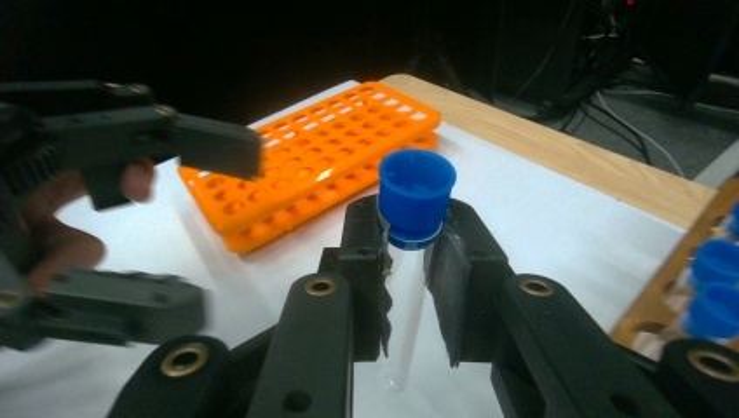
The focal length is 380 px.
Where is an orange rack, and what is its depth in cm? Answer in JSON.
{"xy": [332, 164], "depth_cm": 33.6}
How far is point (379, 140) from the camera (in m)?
0.36
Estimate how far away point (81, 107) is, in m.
0.17
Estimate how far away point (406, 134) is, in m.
0.36
